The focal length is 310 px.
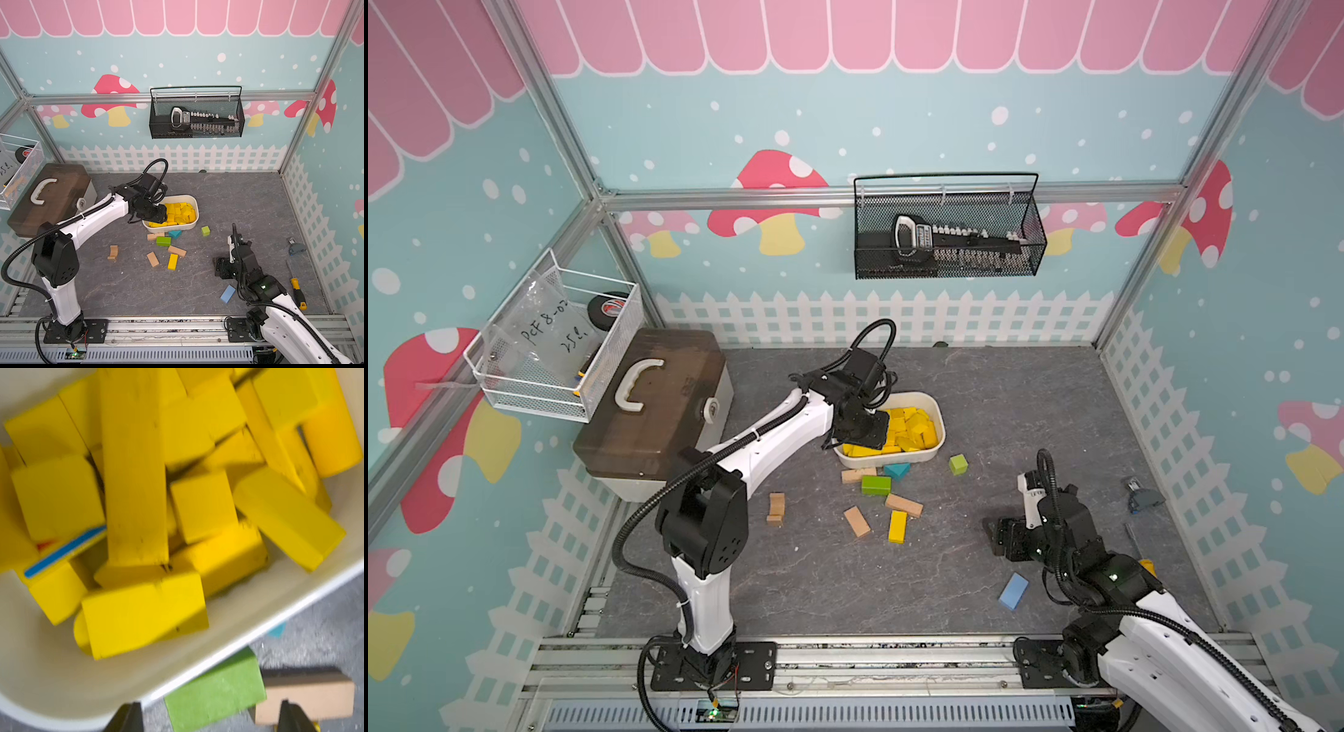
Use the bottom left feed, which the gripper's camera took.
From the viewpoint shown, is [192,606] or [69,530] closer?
[69,530]

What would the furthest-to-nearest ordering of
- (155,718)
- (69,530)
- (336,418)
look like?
(155,718)
(336,418)
(69,530)

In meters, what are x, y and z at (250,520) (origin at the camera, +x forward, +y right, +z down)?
(0.177, 0.040, -0.016)

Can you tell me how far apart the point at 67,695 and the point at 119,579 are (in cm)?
5.8

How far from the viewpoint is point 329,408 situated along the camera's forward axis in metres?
0.182

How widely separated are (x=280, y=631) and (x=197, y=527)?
0.104 m

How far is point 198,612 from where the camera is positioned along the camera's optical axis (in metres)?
0.166

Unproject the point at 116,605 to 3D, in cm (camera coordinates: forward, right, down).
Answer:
(16.0, -3.2, 2.6)

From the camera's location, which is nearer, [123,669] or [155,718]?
[123,669]

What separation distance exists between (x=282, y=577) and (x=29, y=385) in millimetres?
162

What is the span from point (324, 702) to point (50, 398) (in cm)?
24.3

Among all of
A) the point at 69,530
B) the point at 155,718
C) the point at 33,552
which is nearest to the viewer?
the point at 69,530

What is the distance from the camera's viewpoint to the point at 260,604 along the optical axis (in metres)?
0.162

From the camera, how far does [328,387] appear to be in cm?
16.0

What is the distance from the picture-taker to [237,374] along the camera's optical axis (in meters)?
0.172

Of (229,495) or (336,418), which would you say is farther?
(336,418)

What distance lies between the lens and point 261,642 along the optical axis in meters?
0.218

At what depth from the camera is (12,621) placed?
163mm

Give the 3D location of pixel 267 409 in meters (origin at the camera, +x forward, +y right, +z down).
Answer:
(0.170, 0.048, -0.073)

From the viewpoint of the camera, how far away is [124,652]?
0.178 m

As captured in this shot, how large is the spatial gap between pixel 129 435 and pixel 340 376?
13.3 cm

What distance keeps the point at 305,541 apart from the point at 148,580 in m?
0.083

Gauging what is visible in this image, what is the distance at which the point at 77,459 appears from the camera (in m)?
0.140
